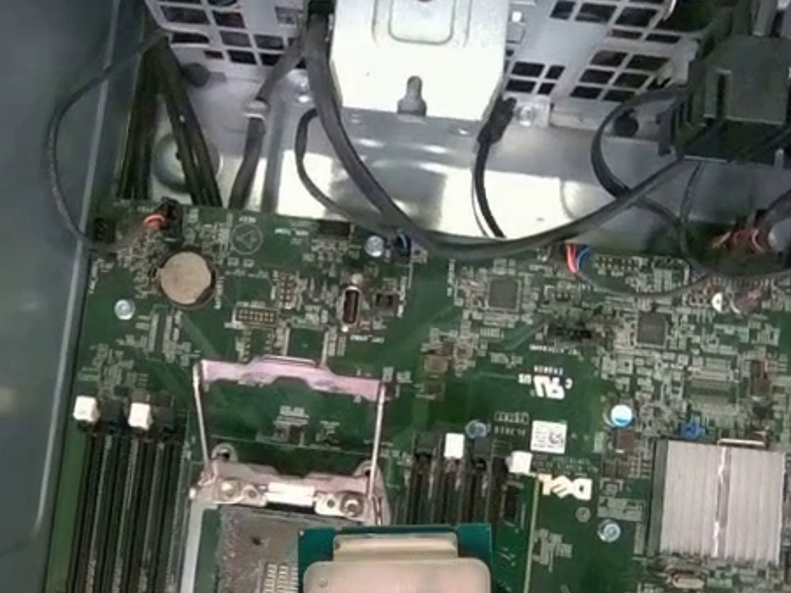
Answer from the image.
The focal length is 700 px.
Input: How much jaw opening does the ribbed silver heatsink located at [718, 500] require, in inches?
Output: That'd be about 1.9 in.
Input: Calculate the distance from the ribbed silver heatsink located at [718, 500] to the cpu cover located at [342, 383]. Use inches.
Output: I'd say 5.7 in.
Input: What's the depth to the glossy green motherboard located at [539, 311], in inches?
Output: It's 10.6 in away.
